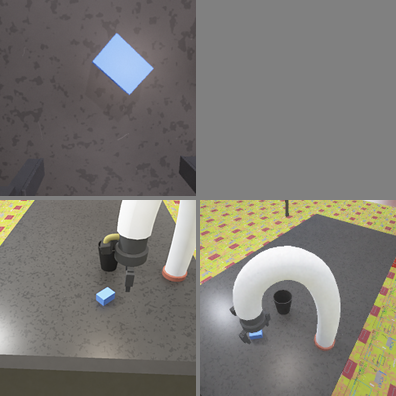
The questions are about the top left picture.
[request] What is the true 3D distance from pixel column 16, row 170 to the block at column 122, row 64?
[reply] about 18.8 centimeters
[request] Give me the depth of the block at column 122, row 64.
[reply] about 17.9 centimeters
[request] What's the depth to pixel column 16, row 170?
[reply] about 22.2 centimeters
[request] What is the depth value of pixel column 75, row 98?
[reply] about 21.1 centimeters
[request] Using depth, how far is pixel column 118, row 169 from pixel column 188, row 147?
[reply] about 9.6 centimeters
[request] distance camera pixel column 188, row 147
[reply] about 23.2 centimeters
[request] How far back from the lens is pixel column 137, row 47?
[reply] about 20.6 centimeters
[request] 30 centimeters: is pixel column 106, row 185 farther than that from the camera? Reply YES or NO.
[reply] NO
